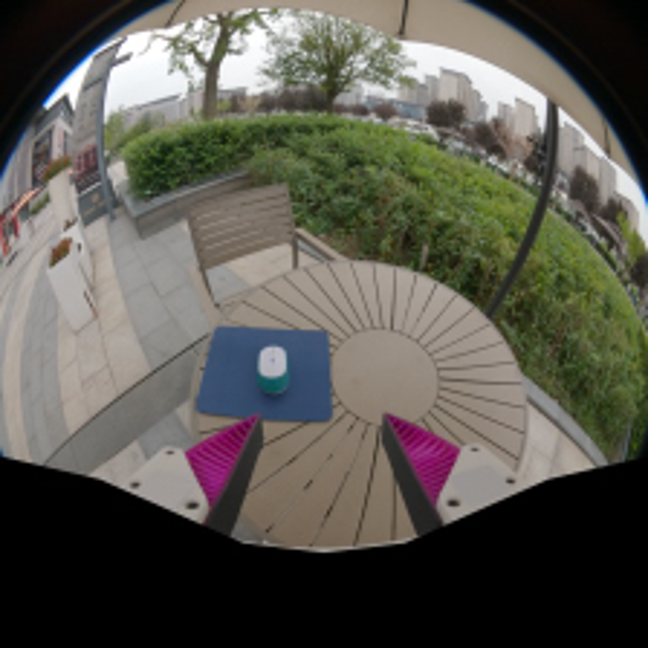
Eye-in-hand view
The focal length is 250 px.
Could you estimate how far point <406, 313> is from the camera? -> The camera is 63 cm from point <406, 313>.
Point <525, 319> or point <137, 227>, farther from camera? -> Point <137, 227> is deeper.
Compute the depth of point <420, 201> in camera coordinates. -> Roughly 173 cm from the viewpoint.
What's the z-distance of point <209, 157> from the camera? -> Depth: 244 cm.
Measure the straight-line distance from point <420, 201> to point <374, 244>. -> 54 cm or so.
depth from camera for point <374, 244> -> It's 199 cm away.
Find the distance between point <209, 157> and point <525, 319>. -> approx 371 cm
